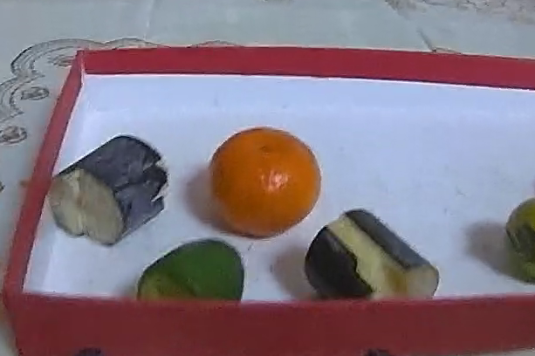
How much jaw opening does the small orange at (266, 180) require? (Unit: centimeters) Roughly is fine. 4 cm or so.
